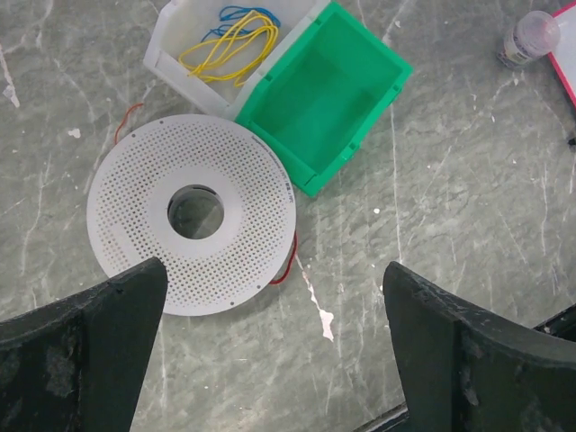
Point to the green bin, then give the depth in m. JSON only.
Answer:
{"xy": [323, 94], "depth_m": 0.496}

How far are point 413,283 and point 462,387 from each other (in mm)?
37

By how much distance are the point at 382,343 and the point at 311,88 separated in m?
0.327

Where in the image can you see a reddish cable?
(291, 258)

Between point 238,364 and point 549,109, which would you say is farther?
point 549,109

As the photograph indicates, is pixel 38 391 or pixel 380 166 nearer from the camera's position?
pixel 38 391

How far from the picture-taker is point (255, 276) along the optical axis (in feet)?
1.255

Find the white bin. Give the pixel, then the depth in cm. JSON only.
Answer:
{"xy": [166, 45], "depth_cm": 42.5}

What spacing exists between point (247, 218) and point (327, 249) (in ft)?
0.408

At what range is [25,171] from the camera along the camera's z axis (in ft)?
1.370

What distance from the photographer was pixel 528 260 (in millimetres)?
522

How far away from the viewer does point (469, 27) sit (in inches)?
22.04

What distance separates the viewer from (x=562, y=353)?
6.2 cm

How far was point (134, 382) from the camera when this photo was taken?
0.388 feet

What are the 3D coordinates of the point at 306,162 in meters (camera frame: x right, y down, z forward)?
(0.023, -0.066, 0.479)

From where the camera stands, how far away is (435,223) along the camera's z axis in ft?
1.649

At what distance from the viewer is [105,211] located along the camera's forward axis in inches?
14.35

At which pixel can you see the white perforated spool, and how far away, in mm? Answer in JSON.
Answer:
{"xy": [191, 211], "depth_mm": 445}

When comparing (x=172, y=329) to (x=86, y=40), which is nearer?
(x=172, y=329)

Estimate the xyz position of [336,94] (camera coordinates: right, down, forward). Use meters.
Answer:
(0.062, -0.156, 0.499)

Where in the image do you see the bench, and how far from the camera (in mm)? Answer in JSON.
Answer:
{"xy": [467, 198], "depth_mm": 517}

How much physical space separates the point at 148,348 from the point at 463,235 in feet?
1.543
